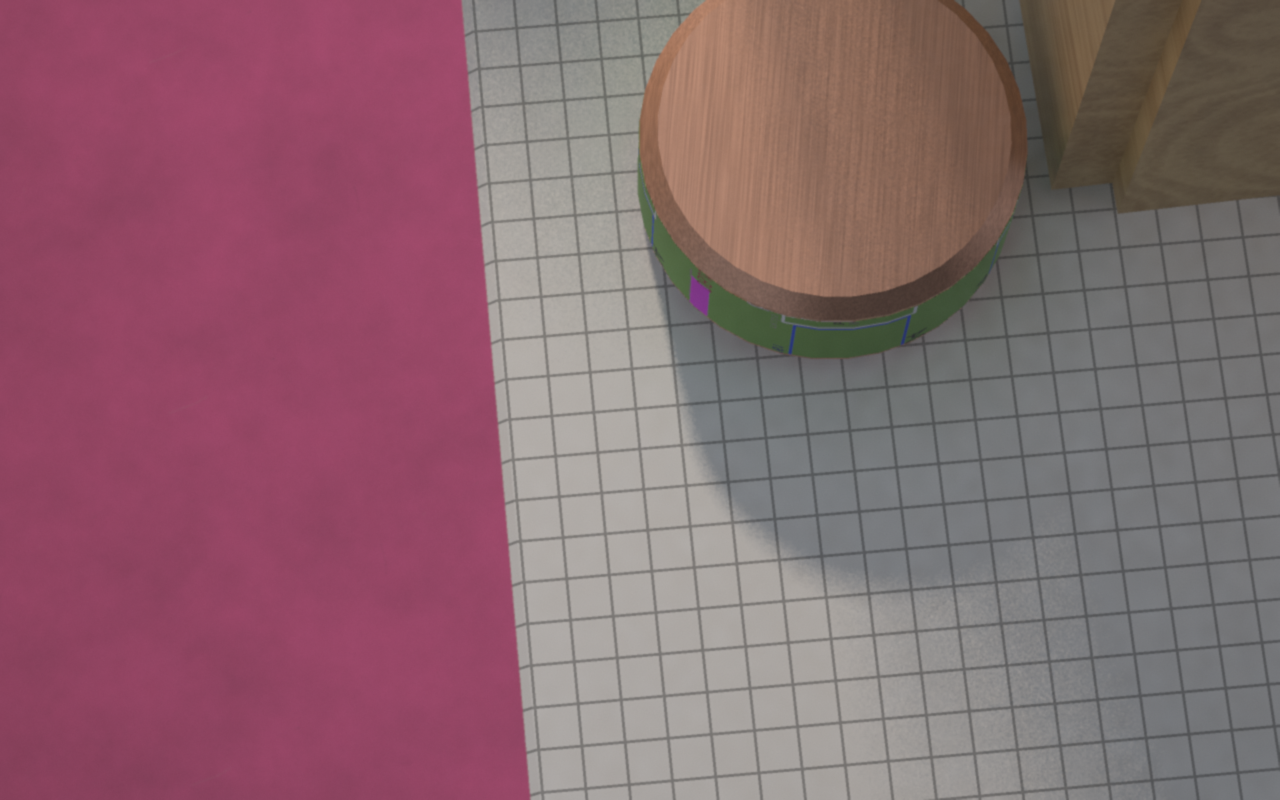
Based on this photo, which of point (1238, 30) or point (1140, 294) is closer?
point (1238, 30)

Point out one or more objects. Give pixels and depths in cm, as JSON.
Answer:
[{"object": "can", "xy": [830, 168], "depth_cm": 79.1}]

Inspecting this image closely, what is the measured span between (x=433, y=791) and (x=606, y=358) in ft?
2.930

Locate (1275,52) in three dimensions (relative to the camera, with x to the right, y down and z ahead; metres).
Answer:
(0.129, -0.071, 0.744)

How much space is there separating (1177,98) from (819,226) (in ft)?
0.268

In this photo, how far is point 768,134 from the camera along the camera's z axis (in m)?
0.793

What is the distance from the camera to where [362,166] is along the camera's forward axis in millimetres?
1775

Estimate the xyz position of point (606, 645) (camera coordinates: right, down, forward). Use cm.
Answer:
(-0.7, 5.3, 79.5)

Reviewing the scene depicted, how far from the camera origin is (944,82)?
0.798 metres

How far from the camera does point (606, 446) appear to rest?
0.808 m

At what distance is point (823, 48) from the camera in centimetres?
80.0

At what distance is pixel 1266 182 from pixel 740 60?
0.123 m

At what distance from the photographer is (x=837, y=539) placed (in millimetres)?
803

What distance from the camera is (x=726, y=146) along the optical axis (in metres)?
0.793

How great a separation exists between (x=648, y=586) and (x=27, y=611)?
37.55 inches

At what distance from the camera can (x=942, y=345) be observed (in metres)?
0.816
